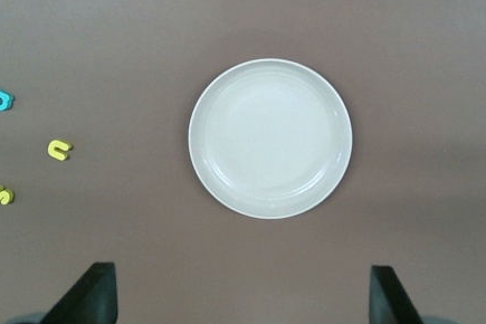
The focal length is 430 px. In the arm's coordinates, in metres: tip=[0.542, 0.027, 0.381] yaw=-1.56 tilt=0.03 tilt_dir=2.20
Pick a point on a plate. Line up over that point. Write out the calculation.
Plate: at (270, 127)
Spot straight below the gripper: (272, 124)
Gap right in the image ≈ -0.002 m
Gap up in the image ≈ -0.004 m
Image right, in the arm's axes = (cos(yaw), sin(yaw)) = (cos(-1.56), sin(-1.56)) = (0.011, -1.000)
Image up, in the arm's axes = (-sin(yaw), cos(yaw)) = (1.000, 0.011)
Move = gap right * image right + gap up * image up = -0.002 * (0.011, -1.000) + (-0.004) * (1.000, 0.011) = (-0.004, 0.002) m
Goal = tip + move = (0.542, 0.027) + (-0.004, 0.002) = (0.538, 0.029) m
Distance to move = sqrt((-0.004)^2 + 0.002^2) = 0.004 m
Lined up to begin with (within 0.02 m)? 0.004 < 0.02, so yes
